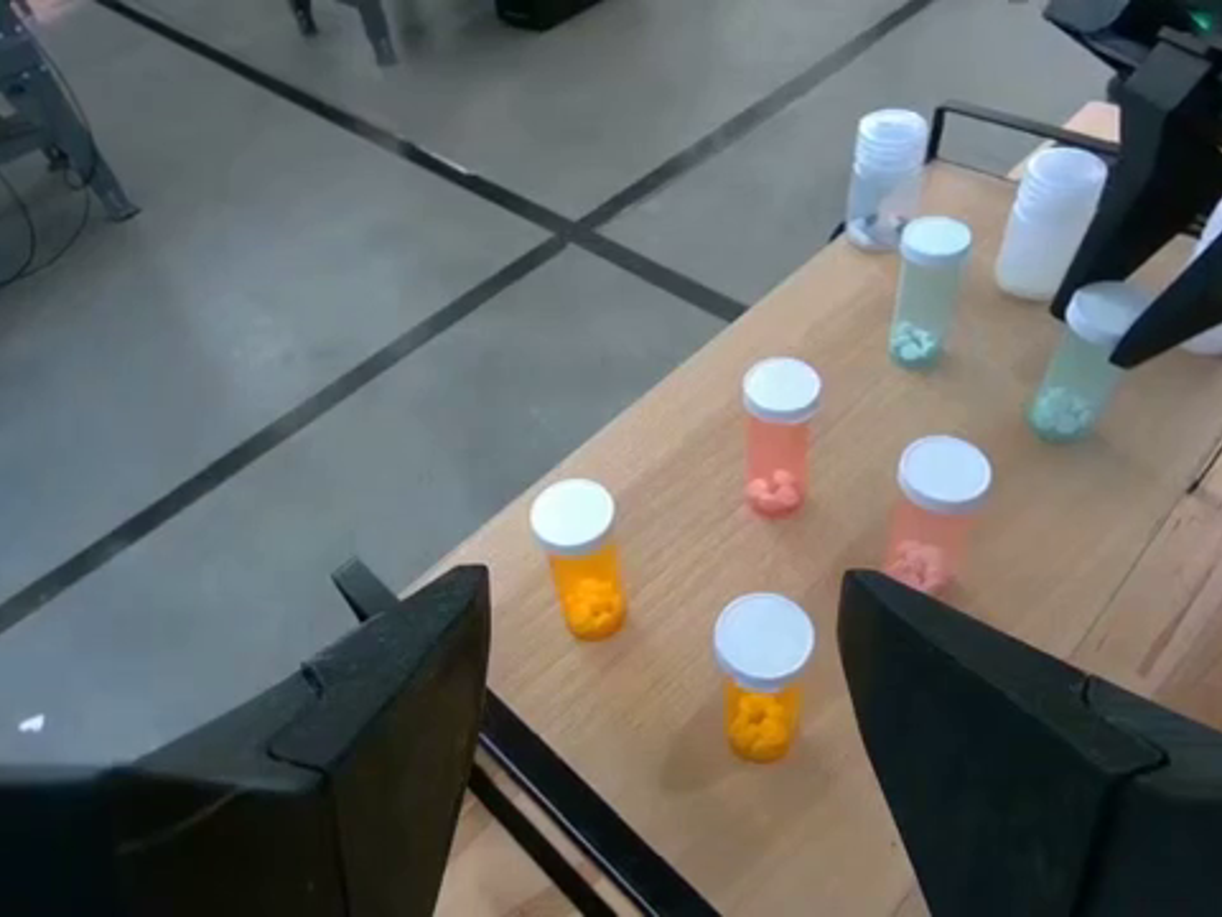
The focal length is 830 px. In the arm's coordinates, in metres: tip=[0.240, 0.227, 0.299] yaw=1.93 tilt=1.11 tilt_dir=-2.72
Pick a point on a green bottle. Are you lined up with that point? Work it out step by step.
Green bottle: pixel (930, 289)
Spot straight below the gripper: below the picture
Offset right in the picture ≈ 0.109 m
Offset up in the picture ≈ 0.225 m
Picture right, in the arm's axes = (cos(yaw), sin(yaw)) = (cos(1.93), sin(1.93)) = (-0.352, 0.936)
Picture up, in the arm's axes = (-sin(yaw), cos(yaw)) = (-0.936, -0.352)
Move = offset right · picture right + offset up · picture up = 0.109 · (-0.352, 0.936) + 0.225 · (-0.936, -0.352) = (-0.249, 0.023) m
Goal = tip + move = (0.240, 0.227) + (-0.249, 0.023) = (-0.009, 0.250) m
Length of the move = √((-0.249)² + 0.023²) = 0.250 m
Lined up (within 0.02 m)? 0.250 ≥ 0.02, so no
